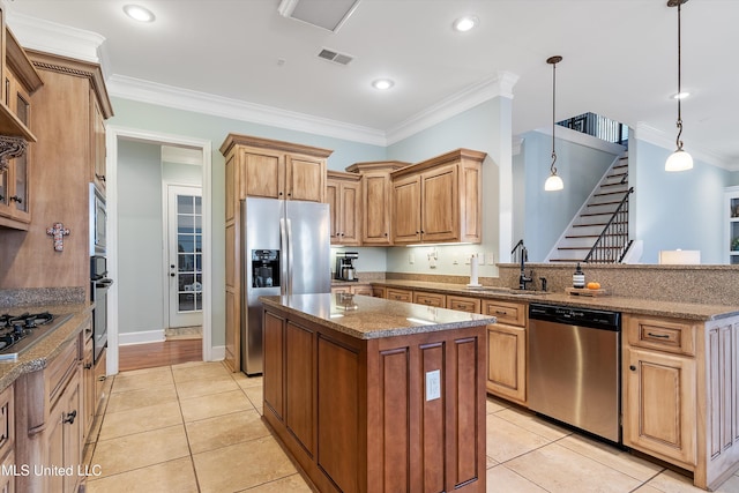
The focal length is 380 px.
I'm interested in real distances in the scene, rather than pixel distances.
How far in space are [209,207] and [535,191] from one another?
4.92m

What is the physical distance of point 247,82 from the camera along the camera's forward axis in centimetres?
411

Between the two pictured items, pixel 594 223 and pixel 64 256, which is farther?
pixel 594 223

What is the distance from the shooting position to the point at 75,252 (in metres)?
2.45

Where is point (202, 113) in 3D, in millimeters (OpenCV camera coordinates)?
(-1972, -1569, 4465)

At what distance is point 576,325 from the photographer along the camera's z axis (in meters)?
2.62

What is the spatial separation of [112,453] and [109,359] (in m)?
1.89

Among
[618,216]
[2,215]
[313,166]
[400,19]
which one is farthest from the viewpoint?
[618,216]

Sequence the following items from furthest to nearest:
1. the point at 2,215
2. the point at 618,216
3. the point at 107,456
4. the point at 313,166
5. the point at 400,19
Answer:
the point at 618,216 → the point at 313,166 → the point at 400,19 → the point at 107,456 → the point at 2,215

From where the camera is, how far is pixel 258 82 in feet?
13.5

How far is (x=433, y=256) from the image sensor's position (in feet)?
15.9

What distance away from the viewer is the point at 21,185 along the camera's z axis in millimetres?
2246

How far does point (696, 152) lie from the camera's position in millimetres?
6773

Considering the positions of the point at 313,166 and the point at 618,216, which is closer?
the point at 313,166

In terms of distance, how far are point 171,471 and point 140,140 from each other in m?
3.44

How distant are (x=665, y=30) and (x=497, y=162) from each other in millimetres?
1666

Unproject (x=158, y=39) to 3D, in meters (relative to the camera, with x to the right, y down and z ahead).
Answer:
(-1.82, -1.79, 3.27)

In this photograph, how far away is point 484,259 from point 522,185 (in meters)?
2.49

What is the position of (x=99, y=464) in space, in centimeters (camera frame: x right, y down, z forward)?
(-163, 132, 229)

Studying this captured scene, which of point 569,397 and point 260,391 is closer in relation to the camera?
point 569,397

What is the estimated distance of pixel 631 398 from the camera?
93.0 inches

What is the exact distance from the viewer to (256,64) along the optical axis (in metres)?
3.70

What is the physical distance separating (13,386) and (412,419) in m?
1.44
